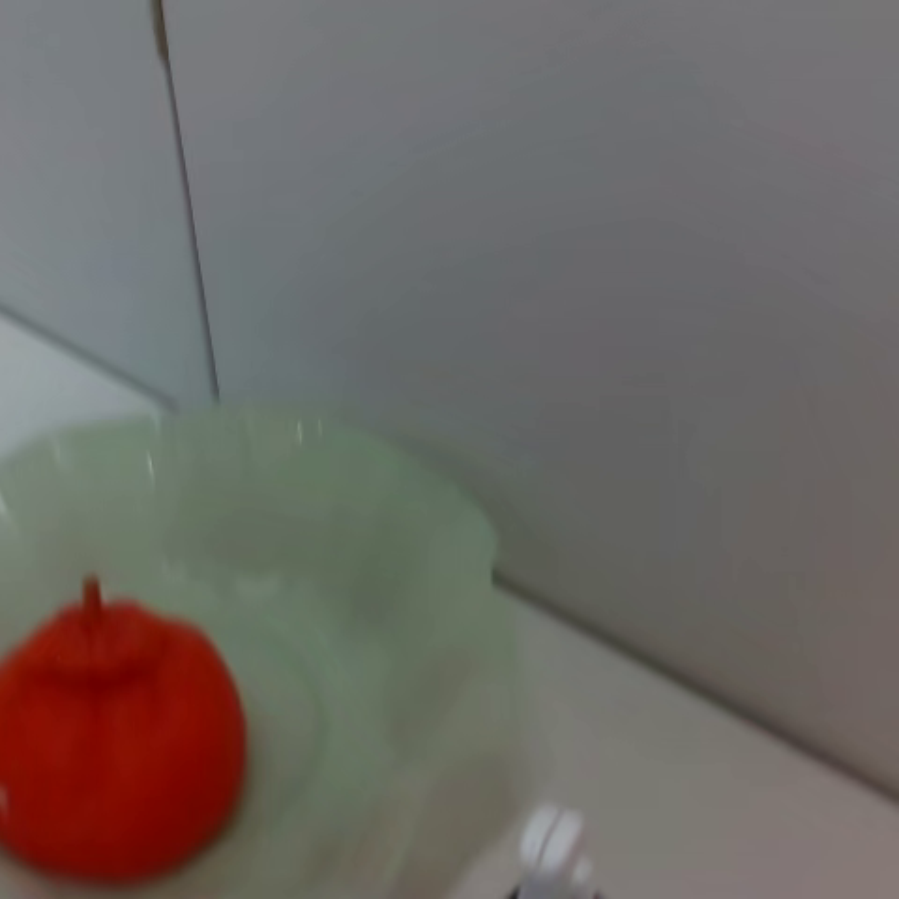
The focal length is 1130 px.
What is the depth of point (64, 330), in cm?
58.9
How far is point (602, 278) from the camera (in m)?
0.337
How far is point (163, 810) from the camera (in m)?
0.327
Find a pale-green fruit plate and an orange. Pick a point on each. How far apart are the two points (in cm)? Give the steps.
Pale-green fruit plate: pixel (422, 564), depth: about 39.8 cm
Orange: pixel (103, 751), depth: about 32.8 cm
Gap in the image plane: about 10.9 cm
Depth gap = 39.8 - 32.8 = 7.0 cm
Total distance = sqrt(gap in the image plane^2 + depth gap^2) = sqrt(10.9^2 + 7.0^2) = 13.0 cm
